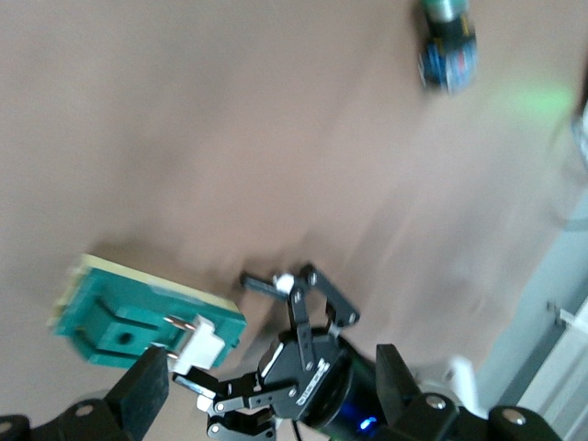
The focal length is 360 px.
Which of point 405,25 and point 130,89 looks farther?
point 405,25

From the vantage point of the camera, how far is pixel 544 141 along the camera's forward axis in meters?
0.453

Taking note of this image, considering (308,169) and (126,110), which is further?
(308,169)

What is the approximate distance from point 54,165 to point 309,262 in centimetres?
20.1

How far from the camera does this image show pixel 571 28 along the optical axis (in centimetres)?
39.1

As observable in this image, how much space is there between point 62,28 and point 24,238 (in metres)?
0.112

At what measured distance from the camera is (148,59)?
19.4 cm

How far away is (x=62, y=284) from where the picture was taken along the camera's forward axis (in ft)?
0.701

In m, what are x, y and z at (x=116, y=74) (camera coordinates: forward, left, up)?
(0.189, 0.096, 0.079)

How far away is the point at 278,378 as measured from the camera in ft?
0.865

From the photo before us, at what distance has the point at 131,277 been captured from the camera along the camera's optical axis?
221 mm

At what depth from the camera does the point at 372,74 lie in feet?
0.904

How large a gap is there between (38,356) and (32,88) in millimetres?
160

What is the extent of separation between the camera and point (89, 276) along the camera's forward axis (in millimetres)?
198

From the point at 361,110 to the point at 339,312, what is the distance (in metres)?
0.161

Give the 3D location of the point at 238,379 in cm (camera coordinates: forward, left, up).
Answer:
(27.1, 4.4, -12.1)

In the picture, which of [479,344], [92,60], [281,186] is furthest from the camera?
[479,344]
